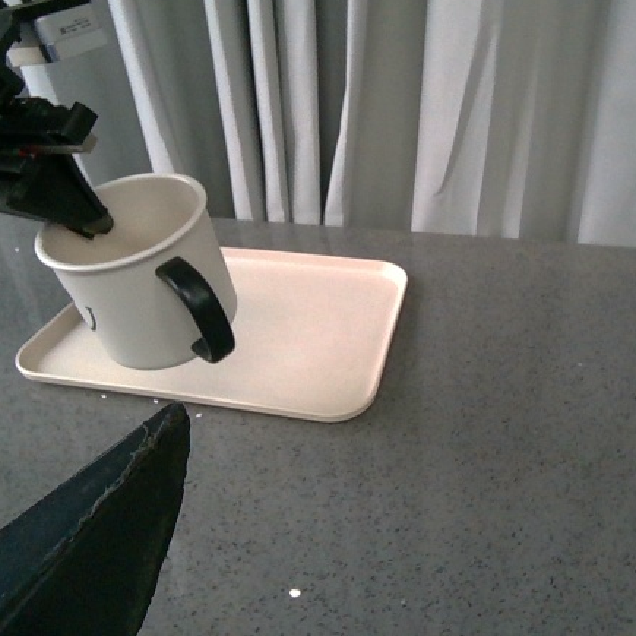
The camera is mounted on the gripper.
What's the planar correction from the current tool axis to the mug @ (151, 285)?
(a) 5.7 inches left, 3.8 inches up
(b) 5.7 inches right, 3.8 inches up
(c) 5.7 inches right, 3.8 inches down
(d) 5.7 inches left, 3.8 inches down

(d) 5.7 inches left, 3.8 inches down

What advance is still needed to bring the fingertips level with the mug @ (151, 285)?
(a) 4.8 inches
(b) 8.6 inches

(b) 8.6 inches

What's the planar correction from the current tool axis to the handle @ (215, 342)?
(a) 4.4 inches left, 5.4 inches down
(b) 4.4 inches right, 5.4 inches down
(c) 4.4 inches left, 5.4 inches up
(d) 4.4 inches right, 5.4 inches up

(a) 4.4 inches left, 5.4 inches down

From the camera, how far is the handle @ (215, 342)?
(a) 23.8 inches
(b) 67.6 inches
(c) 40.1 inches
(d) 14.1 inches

(d) 14.1 inches

